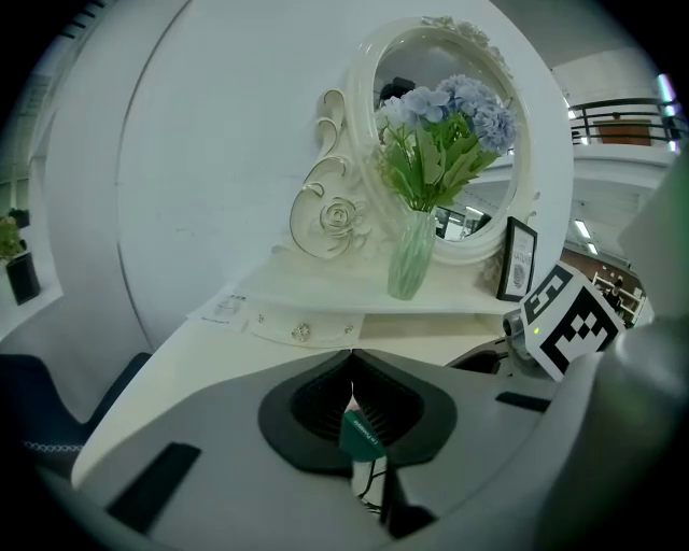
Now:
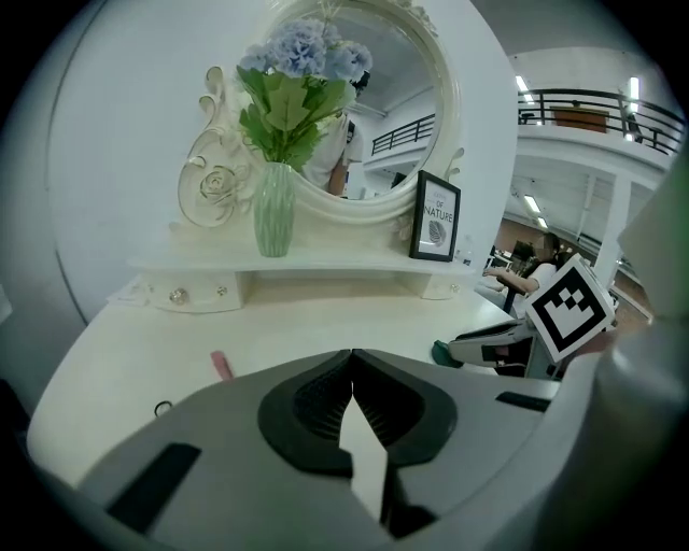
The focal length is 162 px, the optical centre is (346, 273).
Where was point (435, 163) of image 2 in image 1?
[518, 207]
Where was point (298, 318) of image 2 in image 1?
[412, 357]
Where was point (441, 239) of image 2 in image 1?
[521, 281]
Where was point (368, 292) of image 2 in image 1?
[458, 330]
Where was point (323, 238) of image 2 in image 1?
[424, 277]
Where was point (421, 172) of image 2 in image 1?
[510, 218]
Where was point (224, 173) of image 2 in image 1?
[347, 207]
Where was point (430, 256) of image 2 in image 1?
[512, 298]
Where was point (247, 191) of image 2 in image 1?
[364, 226]
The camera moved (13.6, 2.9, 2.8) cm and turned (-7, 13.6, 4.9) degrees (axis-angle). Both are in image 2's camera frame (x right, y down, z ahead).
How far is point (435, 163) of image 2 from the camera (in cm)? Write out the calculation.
Same point in image 1: (518, 207)
Lens distortion: too large to triangulate
Estimated depth: about 34.1 cm
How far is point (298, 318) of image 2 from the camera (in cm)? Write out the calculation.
Same point in image 1: (412, 357)
Lens distortion: too large to triangulate
Estimated depth: about 25.2 cm
